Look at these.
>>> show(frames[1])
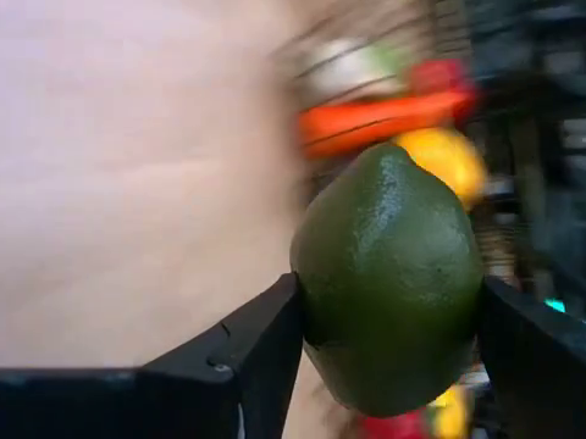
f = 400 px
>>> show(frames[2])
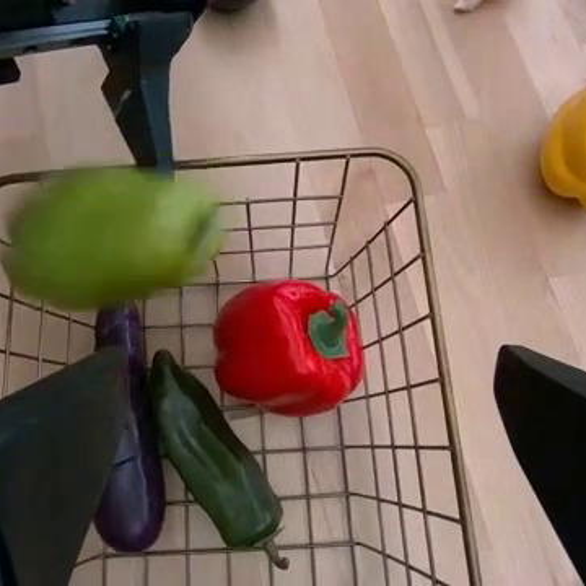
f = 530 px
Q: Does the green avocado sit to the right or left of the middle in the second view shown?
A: Left
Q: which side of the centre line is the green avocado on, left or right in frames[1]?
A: Right
